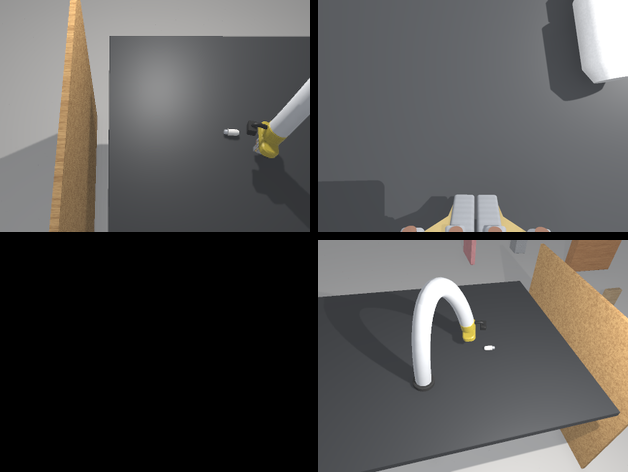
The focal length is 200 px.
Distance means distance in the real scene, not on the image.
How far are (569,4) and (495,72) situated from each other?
4.9cm

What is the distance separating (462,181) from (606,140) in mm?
76

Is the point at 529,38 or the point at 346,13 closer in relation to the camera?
the point at 529,38

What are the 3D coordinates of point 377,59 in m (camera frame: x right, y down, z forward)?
(-0.057, -0.034, 0.118)

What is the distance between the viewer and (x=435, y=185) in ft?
0.37

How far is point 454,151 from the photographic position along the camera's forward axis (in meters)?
0.11

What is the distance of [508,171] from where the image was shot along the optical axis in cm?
10.4

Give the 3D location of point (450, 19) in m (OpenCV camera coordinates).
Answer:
(-0.012, -0.053, 0.109)

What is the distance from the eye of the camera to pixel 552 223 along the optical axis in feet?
0.33

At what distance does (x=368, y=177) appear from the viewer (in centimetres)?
12.1

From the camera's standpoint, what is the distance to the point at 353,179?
12.3 centimetres

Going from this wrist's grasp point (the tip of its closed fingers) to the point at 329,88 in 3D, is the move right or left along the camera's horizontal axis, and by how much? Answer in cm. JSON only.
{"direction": "left", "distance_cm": 9.3}

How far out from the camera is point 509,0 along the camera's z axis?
0.10 m

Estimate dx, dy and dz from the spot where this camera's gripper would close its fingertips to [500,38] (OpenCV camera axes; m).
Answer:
(0.013, -0.088, 0.016)

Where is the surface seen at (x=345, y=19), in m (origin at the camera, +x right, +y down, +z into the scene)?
(-0.079, -0.060, 0.122)

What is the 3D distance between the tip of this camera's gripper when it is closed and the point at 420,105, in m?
0.07

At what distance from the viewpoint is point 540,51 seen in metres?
0.10

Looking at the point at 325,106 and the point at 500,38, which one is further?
the point at 325,106

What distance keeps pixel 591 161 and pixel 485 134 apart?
0.176ft

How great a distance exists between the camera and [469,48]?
0.11 metres

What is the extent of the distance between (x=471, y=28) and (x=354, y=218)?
13.5 cm

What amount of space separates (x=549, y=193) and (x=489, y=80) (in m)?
0.07

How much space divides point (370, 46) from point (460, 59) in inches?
2.27
